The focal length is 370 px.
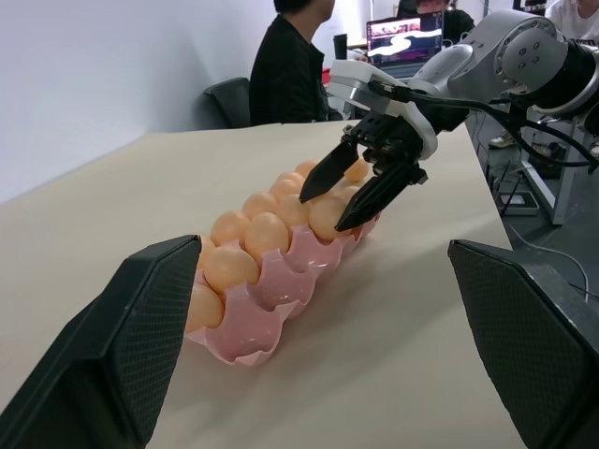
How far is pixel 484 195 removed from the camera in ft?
1.37

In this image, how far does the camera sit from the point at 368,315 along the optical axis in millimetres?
268

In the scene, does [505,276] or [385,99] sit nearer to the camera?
[505,276]

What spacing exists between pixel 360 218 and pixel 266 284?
83 mm

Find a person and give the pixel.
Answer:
(290,66)

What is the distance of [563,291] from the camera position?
0.07m

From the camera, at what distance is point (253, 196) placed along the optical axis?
325 mm

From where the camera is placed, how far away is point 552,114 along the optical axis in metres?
0.30

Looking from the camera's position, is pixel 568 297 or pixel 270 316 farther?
pixel 270 316

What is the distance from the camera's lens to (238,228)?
28.5cm

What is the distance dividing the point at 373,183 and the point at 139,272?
0.22 m

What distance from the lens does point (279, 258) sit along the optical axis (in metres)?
0.26

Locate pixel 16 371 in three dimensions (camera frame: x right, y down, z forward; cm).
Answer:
(-21.1, 10.8, 27.0)

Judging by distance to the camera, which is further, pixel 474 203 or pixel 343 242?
pixel 474 203

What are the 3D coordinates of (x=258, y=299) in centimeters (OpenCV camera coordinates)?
(-2.8, 5.0, 25.2)

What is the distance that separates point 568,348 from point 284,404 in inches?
7.13

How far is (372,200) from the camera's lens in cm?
26.6

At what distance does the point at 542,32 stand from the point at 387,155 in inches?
5.61
